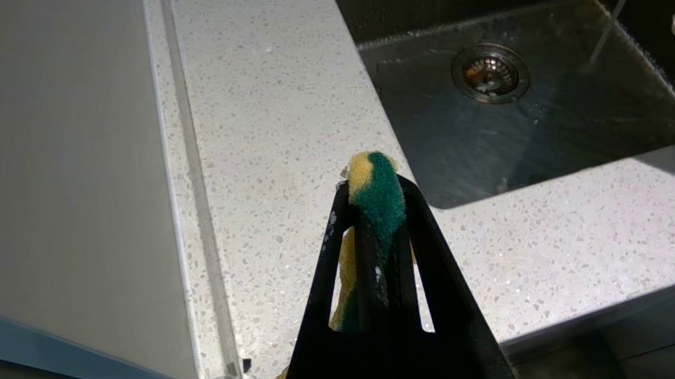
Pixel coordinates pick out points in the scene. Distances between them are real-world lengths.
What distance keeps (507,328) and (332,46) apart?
11.13 inches

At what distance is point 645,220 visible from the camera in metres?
0.33

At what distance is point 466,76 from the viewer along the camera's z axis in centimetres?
70.5

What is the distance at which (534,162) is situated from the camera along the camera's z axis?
2.062ft

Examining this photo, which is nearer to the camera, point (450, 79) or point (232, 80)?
point (232, 80)

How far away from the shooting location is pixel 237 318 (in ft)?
0.98

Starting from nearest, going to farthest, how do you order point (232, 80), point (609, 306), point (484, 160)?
point (609, 306)
point (232, 80)
point (484, 160)

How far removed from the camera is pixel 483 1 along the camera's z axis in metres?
0.72

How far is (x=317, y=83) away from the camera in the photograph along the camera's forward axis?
0.40m

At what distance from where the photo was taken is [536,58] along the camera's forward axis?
0.72m

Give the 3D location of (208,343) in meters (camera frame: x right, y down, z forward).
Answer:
(-0.078, 0.094, 0.273)

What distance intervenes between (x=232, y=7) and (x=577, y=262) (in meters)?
0.38

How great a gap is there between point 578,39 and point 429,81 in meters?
0.27

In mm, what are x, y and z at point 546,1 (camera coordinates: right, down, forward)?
(343, -308, 759)

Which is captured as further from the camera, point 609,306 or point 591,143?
point 591,143

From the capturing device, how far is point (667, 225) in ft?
1.06

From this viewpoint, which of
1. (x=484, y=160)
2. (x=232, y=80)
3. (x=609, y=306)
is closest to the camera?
(x=609, y=306)

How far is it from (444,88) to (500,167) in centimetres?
15.2

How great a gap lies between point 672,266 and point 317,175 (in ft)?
0.85

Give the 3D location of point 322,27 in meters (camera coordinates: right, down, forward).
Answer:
(-0.015, -0.154, 0.440)

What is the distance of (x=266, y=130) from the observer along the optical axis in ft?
1.24

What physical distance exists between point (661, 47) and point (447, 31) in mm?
325

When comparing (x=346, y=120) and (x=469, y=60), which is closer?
(x=346, y=120)
